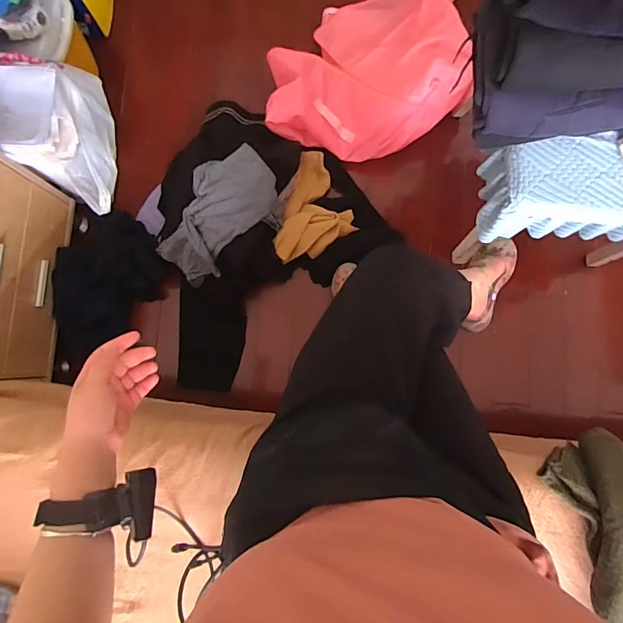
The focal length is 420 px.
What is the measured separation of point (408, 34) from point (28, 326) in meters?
1.217

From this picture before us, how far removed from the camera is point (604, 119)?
675 millimetres

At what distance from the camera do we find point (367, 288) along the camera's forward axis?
53.9cm

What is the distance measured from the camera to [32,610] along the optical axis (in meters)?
0.350

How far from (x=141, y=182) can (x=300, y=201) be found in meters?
0.542

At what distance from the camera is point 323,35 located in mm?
1228

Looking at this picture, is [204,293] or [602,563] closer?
[602,563]

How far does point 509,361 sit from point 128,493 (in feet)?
3.410

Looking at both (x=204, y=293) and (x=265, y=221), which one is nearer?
(x=265, y=221)

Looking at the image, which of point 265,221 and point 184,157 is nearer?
point 265,221

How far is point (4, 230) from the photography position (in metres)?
0.888

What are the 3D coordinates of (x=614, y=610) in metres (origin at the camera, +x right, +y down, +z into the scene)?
(0.399, 0.394, 0.548)

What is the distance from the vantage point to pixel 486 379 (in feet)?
3.773

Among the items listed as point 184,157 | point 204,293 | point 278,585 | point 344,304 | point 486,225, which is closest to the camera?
point 278,585

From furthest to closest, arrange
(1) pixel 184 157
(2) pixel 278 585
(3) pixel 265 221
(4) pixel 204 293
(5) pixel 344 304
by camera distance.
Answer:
(4) pixel 204 293
(1) pixel 184 157
(3) pixel 265 221
(5) pixel 344 304
(2) pixel 278 585

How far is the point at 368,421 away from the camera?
46.7cm

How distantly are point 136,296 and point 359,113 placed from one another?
80.8cm

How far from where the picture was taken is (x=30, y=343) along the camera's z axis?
100.1cm

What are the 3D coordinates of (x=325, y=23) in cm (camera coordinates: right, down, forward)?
(4.2, -85.7, 123.8)

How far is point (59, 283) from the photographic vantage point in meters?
1.081

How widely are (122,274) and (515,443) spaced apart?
104.1cm

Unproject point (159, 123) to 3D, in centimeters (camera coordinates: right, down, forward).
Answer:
(-48.7, -60.3, 133.5)

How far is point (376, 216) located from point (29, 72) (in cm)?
89.1
